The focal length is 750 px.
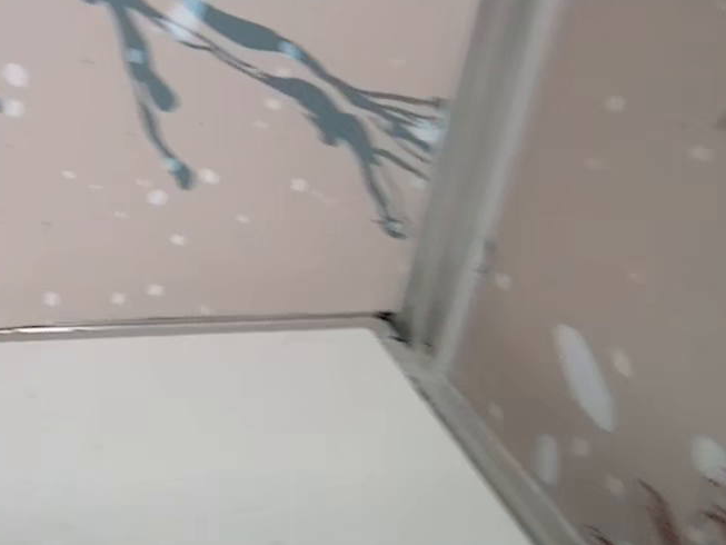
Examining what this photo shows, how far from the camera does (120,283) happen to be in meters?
0.53

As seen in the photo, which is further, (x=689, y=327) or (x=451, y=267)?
(x=451, y=267)

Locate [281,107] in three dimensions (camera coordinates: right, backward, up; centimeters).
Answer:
(-5.9, -52.9, 10.6)

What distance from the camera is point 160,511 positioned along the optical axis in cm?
37.4

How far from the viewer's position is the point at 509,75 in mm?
547

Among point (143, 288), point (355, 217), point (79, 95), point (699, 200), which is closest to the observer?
point (699, 200)

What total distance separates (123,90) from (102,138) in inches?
1.31

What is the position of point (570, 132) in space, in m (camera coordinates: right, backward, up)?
(0.116, -0.515, 0.078)

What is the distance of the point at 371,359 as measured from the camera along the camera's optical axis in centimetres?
54.4

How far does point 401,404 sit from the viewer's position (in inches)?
19.97

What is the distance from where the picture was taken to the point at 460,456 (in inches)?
18.78

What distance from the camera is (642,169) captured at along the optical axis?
1.525ft

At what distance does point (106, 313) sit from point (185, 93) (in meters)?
0.16

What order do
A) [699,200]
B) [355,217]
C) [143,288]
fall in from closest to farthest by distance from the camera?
[699,200], [143,288], [355,217]

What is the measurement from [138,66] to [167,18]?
0.03 m

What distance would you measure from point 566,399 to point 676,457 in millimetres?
80

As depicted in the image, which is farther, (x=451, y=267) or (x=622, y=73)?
(x=451, y=267)

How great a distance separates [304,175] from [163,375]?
175 mm

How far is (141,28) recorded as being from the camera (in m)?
0.47

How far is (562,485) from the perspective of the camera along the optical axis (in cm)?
52.8

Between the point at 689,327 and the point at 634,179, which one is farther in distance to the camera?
the point at 634,179

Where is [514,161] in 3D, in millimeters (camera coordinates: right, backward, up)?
(93, -565, 69)

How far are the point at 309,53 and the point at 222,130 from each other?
0.242 ft
